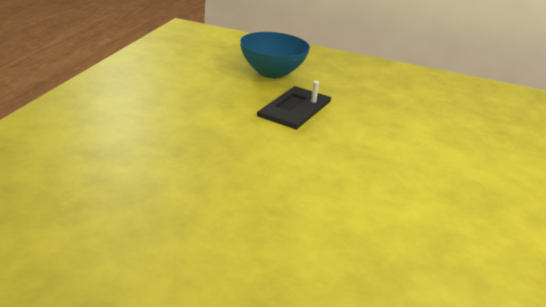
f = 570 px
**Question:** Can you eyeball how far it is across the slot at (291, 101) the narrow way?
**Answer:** 2.6 centimetres

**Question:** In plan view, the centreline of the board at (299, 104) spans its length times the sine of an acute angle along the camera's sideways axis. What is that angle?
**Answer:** 25 degrees

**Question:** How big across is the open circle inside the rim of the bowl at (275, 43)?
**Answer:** 12.0 centimetres

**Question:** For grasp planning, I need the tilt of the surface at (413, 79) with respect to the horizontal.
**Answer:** 0 degrees

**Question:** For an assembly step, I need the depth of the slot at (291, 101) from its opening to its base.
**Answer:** 0.6 centimetres

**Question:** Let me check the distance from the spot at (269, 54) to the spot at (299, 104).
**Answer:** 18.8 centimetres

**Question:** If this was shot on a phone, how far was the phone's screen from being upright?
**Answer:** 30 degrees

